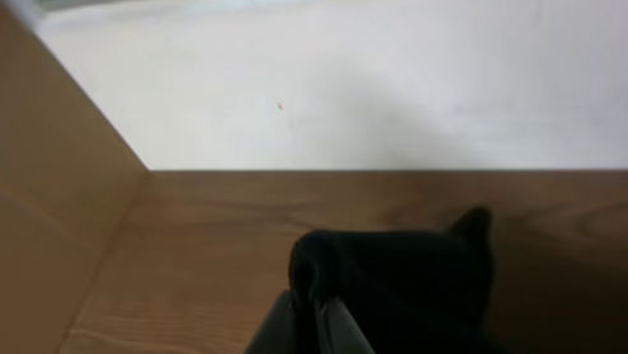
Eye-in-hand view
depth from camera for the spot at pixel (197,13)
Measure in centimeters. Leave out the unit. 56.9
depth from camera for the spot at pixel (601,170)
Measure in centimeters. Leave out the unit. 67.6
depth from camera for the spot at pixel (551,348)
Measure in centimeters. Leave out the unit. 53.9
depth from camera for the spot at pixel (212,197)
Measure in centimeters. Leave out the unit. 81.7
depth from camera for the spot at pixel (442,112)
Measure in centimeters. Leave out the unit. 63.8
